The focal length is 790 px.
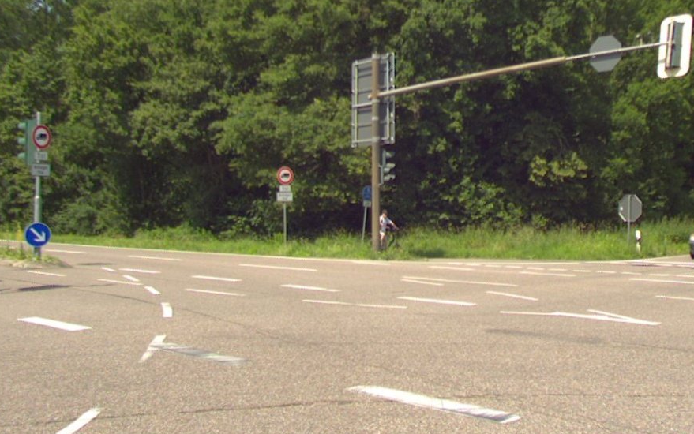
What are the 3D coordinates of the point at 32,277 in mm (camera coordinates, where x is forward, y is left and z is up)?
(16772, 6461, -1205)

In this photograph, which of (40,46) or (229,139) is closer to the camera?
(229,139)

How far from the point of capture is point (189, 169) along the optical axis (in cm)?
4091

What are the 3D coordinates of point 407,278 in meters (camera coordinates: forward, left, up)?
(17.45, -1.34, -1.34)

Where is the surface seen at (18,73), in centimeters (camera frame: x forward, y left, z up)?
(5940, 2407, 1026)

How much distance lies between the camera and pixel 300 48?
125 feet

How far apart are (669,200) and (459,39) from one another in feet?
51.3

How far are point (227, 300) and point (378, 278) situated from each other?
5568 mm

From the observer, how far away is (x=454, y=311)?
37.0 feet

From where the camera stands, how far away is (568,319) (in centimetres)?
1038

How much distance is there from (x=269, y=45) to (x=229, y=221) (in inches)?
395

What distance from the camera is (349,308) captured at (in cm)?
1149

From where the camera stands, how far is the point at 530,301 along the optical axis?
42.3ft

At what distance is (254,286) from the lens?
1528 cm

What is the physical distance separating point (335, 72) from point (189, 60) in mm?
9638

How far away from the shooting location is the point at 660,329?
950 cm

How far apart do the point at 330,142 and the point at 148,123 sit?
34.7 ft

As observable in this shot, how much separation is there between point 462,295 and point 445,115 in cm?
2154

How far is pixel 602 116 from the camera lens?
1460 inches

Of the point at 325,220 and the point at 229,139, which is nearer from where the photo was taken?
the point at 229,139

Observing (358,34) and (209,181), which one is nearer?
(358,34)

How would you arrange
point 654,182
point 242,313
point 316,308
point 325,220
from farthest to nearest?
1. point 654,182
2. point 325,220
3. point 316,308
4. point 242,313

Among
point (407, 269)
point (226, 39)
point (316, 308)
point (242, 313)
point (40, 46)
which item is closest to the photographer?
point (242, 313)
